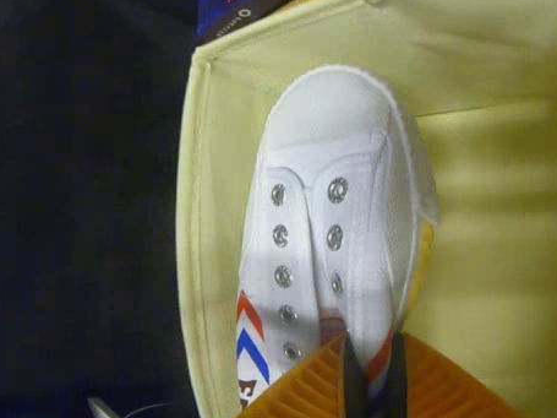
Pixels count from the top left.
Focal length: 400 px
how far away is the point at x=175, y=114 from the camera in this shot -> about 821 millimetres
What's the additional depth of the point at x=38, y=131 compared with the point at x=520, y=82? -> about 457 millimetres
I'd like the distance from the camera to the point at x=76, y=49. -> about 679 millimetres
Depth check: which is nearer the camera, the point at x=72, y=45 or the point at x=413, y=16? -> the point at x=413, y=16
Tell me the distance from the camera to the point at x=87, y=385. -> about 677 millimetres
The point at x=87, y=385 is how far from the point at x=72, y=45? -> about 756 millimetres
